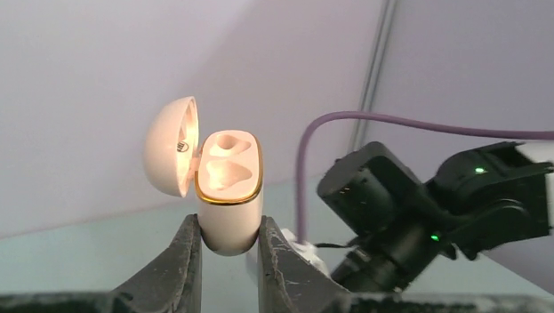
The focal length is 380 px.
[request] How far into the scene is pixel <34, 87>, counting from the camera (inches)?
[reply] 23.6 inches.
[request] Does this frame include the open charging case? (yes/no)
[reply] Yes.
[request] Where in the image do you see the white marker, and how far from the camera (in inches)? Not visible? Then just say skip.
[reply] skip
